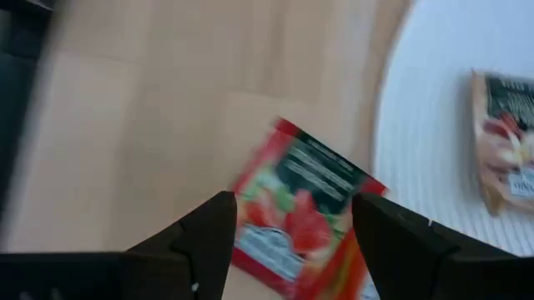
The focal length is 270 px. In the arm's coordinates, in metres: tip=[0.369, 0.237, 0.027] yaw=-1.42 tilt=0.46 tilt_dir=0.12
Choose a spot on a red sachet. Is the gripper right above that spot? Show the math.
Red sachet: at (300, 209)
Going straight down, the gripper lands at: (289, 193)
Gap right in the image: about 0.006 m
Gap up in the image: about -0.008 m
Image right, in the arm's axes = (cos(yaw), sin(yaw)) = (cos(-1.42), sin(-1.42)) = (0.150, -0.989)
Image up, in the arm's axes = (-sin(yaw), cos(yaw)) = (0.989, 0.150)
Move = gap right * image right + gap up * image up = 0.006 * (0.150, -0.989) + (-0.008) * (0.989, 0.150) = (-0.007, -0.007) m
Goal = tip + move = (0.369, 0.237) + (-0.007, -0.007) = (0.362, 0.230) m
Length of the move = sqrt((-0.007)^2 + (-0.007)^2) = 0.010 m
Lined up (within 0.02 m)? 0.010 < 0.02, so yes
